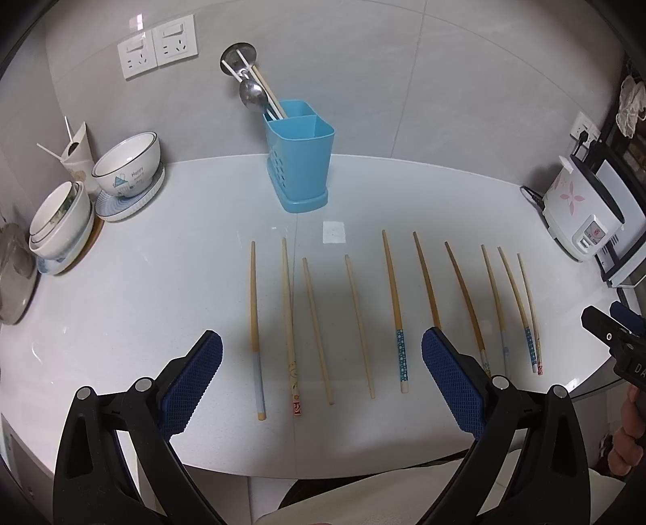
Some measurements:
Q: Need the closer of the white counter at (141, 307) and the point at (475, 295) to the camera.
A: The white counter at (141, 307)
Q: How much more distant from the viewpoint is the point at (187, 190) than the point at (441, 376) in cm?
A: 33.3 cm
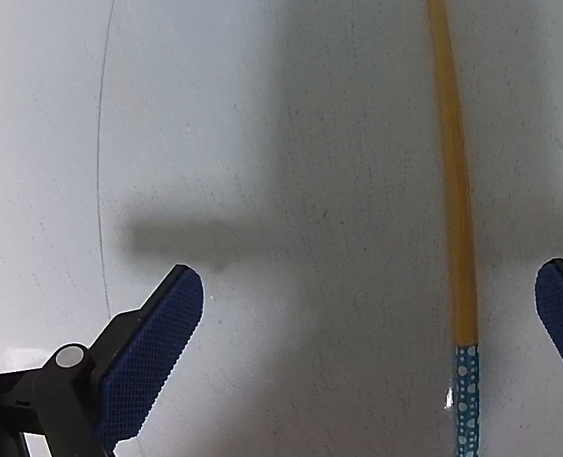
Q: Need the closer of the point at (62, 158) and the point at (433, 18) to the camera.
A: The point at (433, 18)
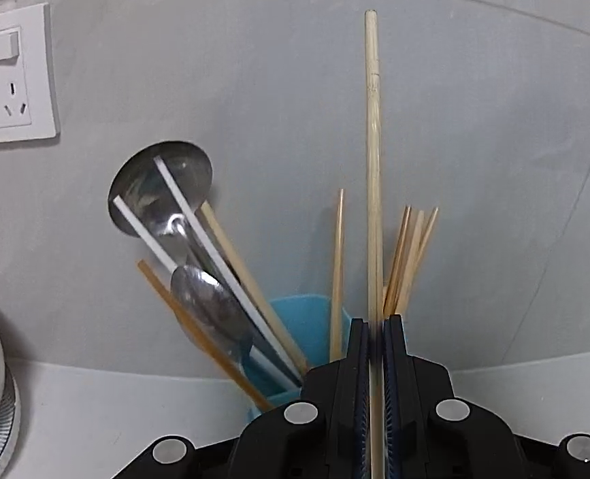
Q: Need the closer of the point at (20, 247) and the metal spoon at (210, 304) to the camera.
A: The metal spoon at (210, 304)
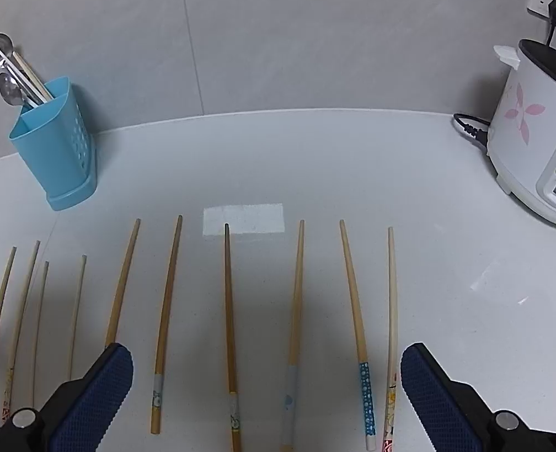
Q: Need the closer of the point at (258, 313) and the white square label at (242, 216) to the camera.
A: The point at (258, 313)
